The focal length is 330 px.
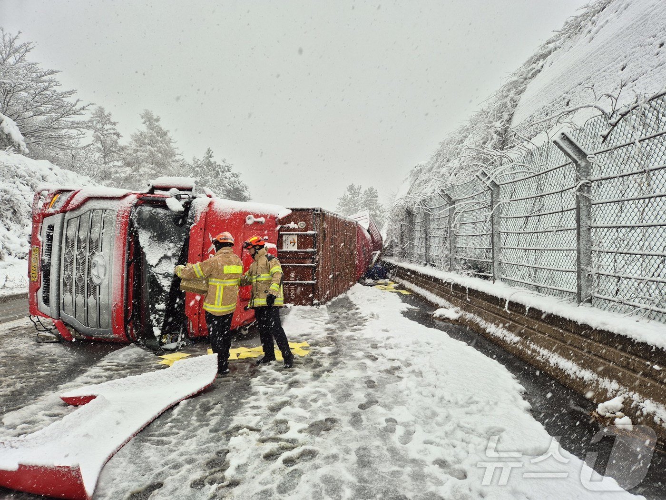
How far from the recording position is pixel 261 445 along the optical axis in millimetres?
2693

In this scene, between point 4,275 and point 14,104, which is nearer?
point 4,275

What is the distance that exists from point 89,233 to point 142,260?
2.79 ft

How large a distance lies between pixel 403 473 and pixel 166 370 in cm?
287

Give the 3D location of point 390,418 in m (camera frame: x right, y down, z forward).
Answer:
(0.54, 1.59, 3.11)

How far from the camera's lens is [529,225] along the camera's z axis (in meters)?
5.30

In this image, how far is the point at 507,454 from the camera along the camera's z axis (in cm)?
252

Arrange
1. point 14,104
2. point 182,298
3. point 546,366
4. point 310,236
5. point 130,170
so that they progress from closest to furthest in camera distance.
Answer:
point 546,366, point 182,298, point 310,236, point 14,104, point 130,170

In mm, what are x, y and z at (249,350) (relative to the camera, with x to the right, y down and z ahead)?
(-1325, 1607, 5270)

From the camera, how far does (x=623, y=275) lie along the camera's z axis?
3.35m

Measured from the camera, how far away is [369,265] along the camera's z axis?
17.3 metres

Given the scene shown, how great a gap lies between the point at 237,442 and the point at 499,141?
11859mm

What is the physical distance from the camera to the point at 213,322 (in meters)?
4.31

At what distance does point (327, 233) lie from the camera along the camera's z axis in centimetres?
858

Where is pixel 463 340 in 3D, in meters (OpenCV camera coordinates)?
(2.24, 1.55, 5.69)

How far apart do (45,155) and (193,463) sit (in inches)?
1153

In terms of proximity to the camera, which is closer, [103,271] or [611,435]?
[611,435]

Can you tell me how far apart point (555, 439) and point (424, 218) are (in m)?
8.58

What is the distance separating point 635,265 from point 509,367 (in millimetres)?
1875

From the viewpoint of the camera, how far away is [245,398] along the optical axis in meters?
3.57

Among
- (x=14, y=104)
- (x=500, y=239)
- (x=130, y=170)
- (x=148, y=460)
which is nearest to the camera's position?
(x=148, y=460)

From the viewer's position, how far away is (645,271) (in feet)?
10.8

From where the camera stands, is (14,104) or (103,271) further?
(14,104)
